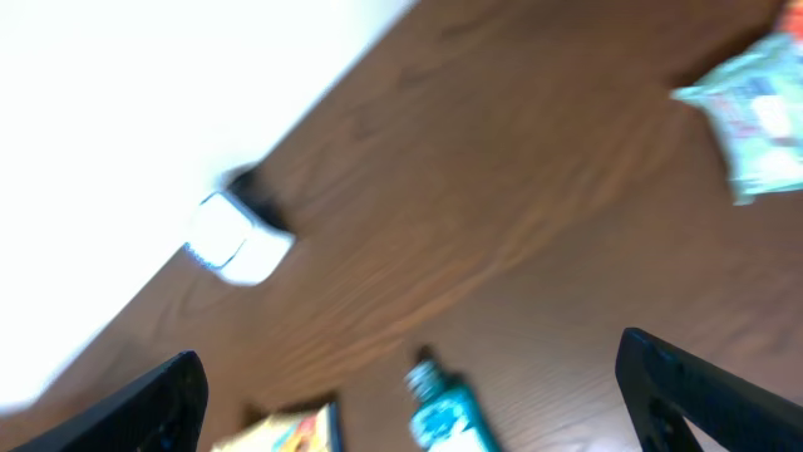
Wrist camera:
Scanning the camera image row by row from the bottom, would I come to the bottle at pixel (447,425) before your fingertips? yes
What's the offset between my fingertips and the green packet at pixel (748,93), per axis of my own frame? 29.8 cm to the right, 3.0 cm up and 29.1 cm forward
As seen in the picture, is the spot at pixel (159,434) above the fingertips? no
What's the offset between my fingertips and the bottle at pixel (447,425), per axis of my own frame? 5.1 cm to the right, 30.3 cm down and 23.4 cm forward
